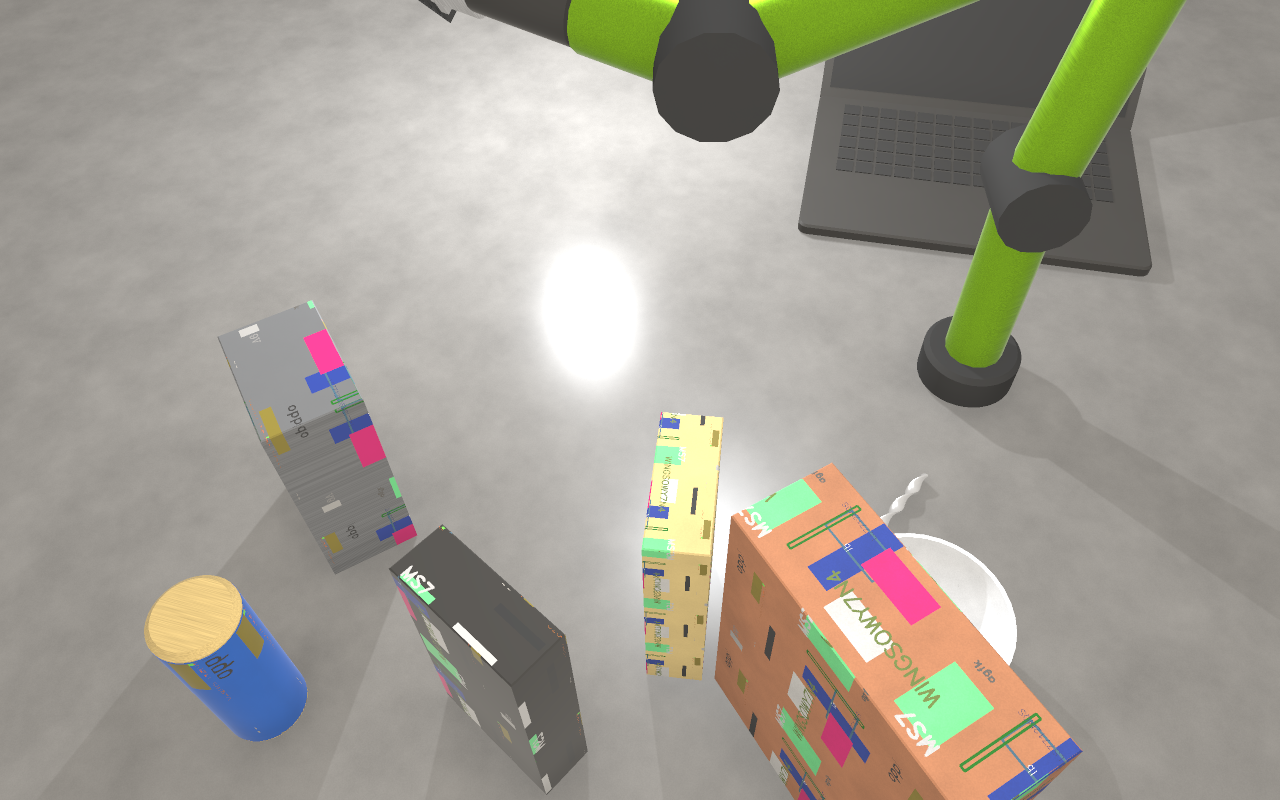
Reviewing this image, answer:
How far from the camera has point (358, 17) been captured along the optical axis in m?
1.17

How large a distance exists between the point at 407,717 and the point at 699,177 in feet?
1.94

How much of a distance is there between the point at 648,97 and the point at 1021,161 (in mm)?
526

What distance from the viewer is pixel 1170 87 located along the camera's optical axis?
3.431 ft

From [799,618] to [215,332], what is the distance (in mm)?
622

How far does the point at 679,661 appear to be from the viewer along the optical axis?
24.39 inches

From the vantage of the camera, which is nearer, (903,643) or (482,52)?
(903,643)

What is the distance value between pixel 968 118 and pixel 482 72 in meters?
0.54

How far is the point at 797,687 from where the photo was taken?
1.632ft

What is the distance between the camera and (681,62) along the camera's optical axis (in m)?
0.43

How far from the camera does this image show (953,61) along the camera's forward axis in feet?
3.26

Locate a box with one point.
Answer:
(495, 655)

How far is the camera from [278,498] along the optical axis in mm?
738

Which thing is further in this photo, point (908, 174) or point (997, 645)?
point (908, 174)

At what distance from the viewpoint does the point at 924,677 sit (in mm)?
424

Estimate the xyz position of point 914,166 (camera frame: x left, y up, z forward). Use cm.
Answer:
(-27.3, 23.2, 95.1)

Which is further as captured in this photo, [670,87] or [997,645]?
[997,645]

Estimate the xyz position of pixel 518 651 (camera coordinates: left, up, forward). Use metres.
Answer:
(0.060, -0.124, 0.469)
